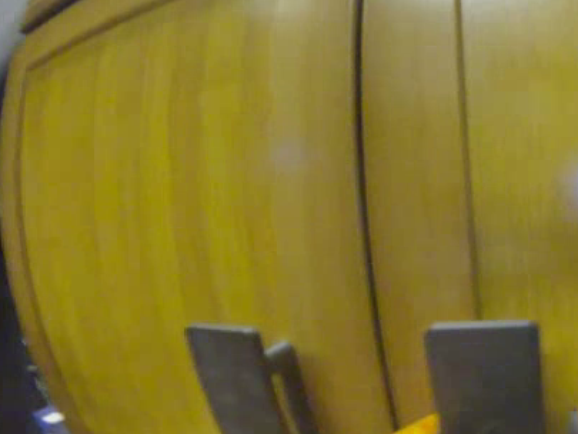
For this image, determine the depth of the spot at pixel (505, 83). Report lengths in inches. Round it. 5 in from the camera.
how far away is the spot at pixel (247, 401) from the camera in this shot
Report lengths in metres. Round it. Somewhere near 0.15 m.
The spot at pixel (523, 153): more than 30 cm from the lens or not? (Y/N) N
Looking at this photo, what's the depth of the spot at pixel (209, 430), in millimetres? I'd estimate 203 mm.
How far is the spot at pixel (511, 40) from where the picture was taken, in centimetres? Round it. 12 cm from the camera.
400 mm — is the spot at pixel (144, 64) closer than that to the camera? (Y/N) Y
